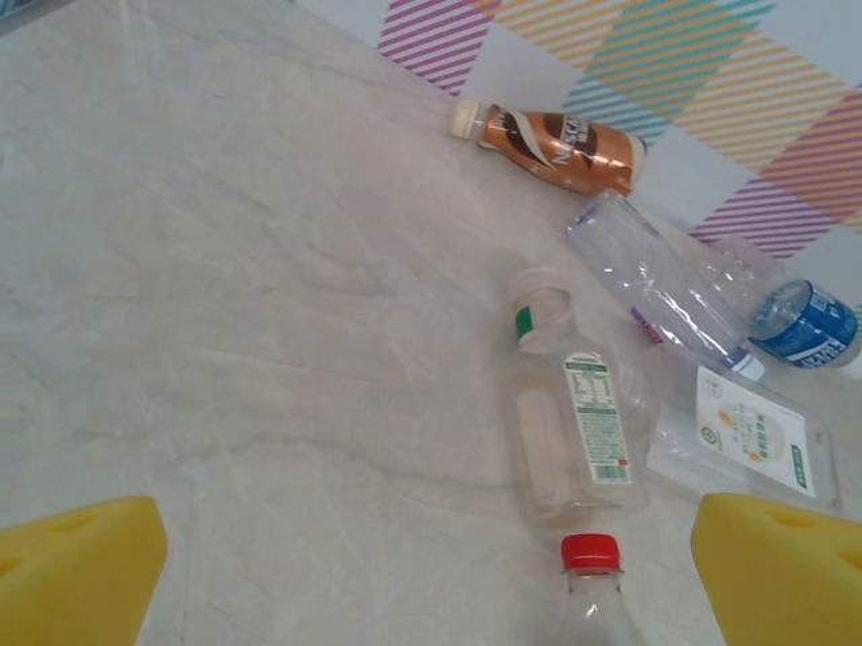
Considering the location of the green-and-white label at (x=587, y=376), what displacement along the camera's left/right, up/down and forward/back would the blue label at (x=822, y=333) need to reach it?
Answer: 21.9 centimeters left, 2.3 centimeters down, 10.5 centimeters back.
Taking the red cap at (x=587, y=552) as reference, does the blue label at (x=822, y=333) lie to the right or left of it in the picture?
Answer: Right.
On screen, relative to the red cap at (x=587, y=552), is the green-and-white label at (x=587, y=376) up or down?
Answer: Up.
